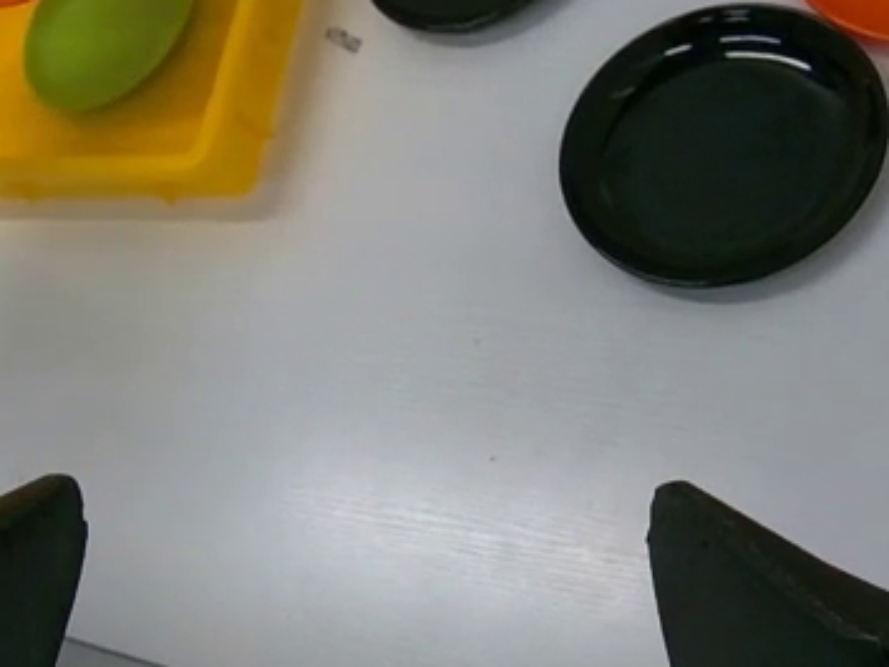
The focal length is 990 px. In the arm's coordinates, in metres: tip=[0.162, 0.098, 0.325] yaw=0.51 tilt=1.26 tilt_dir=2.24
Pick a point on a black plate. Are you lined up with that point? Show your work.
Black plate: at (726, 139)
Going straight down, the gripper lands at: (721, 651)
Gap right in the picture ≈ 0.027 m
Gap up in the picture ≈ 0.239 m
Picture right, in the arm's axes = (cos(yaw), sin(yaw)) = (cos(0.51), sin(0.51)) = (0.873, 0.488)
Picture up, in the arm's axes = (-sin(yaw), cos(yaw)) = (-0.488, 0.873)
Move = gap right × picture right + gap up × picture up = 0.027 × (0.873, 0.488) + 0.239 × (-0.488, 0.873) = (-0.093, 0.222) m
Target = tip + move = (0.162, 0.098) + (-0.093, 0.222) = (0.069, 0.320) m
Distance to move = √((-0.093)² + 0.222²) = 0.241 m
Lined up (within 0.02 m)? 0.241 ≥ 0.02, so no
